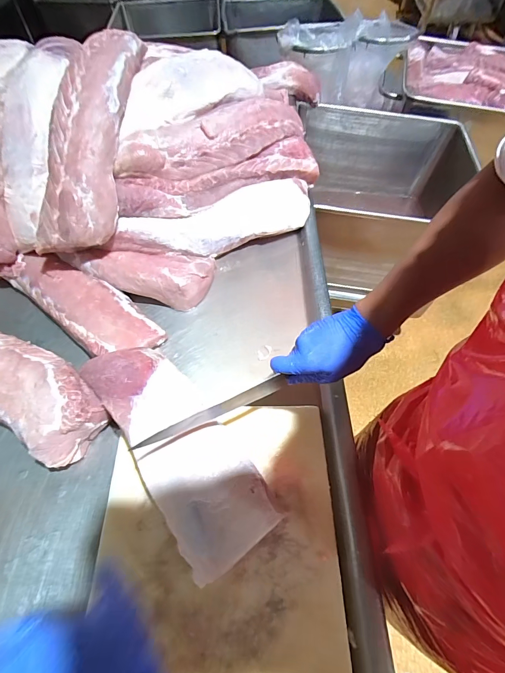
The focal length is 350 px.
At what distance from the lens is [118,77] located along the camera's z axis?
638 millimetres

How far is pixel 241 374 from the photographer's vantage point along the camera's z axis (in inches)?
23.17

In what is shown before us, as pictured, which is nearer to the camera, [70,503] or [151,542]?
[151,542]

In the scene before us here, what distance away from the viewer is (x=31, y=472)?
523 mm

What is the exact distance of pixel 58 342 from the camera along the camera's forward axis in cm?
66.1

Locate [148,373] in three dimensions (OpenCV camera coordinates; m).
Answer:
(-0.152, 0.054, 0.503)

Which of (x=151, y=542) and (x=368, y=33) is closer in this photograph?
(x=151, y=542)

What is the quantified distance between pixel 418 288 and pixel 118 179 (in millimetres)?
574

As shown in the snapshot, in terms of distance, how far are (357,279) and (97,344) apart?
995 millimetres

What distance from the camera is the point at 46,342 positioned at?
66.4 centimetres

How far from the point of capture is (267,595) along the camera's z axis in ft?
1.37

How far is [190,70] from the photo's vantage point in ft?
2.33

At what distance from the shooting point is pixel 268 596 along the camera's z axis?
41.7cm

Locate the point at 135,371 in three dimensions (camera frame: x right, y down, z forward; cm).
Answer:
(-17.3, 5.2, 50.9)

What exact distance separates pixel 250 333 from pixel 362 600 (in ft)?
1.40

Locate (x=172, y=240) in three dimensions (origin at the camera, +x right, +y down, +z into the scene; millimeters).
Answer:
(-160, -192, 692)

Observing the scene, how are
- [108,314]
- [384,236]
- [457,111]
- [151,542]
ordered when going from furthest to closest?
1. [457,111]
2. [384,236]
3. [108,314]
4. [151,542]

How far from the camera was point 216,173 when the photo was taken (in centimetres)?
71.8

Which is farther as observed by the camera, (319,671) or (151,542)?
(151,542)

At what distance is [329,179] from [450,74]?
727 millimetres

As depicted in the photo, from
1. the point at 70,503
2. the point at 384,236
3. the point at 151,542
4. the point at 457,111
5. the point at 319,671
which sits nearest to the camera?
the point at 319,671

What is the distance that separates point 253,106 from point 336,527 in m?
0.83

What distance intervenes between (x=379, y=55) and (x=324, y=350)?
183.7 cm
